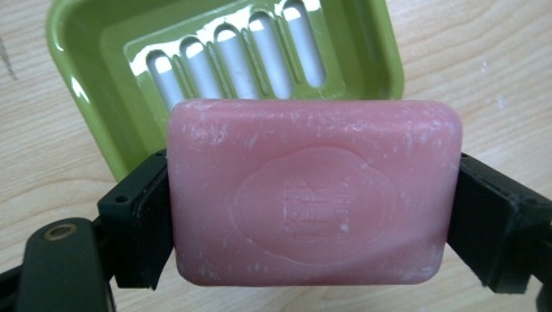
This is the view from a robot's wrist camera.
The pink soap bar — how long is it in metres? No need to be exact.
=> 0.07 metres.
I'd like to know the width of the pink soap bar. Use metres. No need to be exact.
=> 0.05 metres.
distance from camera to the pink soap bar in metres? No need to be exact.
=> 0.07 metres.
